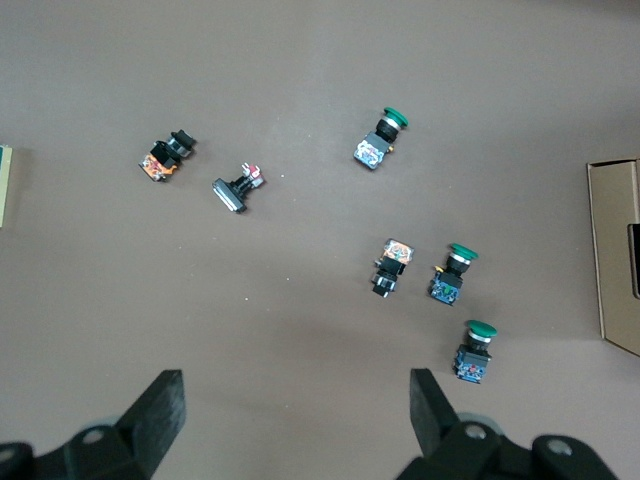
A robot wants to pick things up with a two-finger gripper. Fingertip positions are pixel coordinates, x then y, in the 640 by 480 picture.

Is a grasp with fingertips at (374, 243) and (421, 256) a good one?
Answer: Yes

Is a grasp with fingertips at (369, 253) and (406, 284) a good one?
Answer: Yes

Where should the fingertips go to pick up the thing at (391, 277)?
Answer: [[369, 251], [410, 276]]

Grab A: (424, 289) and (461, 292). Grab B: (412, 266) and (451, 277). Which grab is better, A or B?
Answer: A

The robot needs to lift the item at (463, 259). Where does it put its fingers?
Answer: [[431, 264], [467, 280]]

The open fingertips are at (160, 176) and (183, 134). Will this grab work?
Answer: No

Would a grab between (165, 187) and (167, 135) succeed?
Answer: Yes

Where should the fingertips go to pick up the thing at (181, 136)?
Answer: [[156, 136], [187, 174]]

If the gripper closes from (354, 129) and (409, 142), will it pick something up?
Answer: Yes

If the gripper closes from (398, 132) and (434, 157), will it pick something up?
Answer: No

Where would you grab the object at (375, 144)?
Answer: [[364, 128], [398, 153]]

